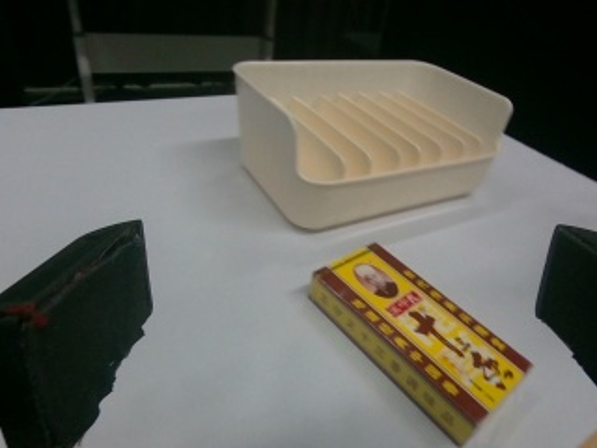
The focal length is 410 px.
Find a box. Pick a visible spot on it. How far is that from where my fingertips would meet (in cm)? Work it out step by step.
Where the fingertips would meet: pixel (340, 251), depth ≈ 11.4 cm
Box: pixel (450, 363), depth ≈ 21.1 cm
Forward = object depth − fingertip depth = 21.1 − 11.4 = 9.7 cm
Right of the fingertips ≈ 6.6 cm
Down from the fingertips ≈ 6.5 cm
Total distance = √(forward² + right² + down²) = √(9.7² + 6.6² + 6.5²) = 13.4 cm
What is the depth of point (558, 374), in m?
0.245
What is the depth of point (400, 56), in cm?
146.9
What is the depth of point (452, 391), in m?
0.198
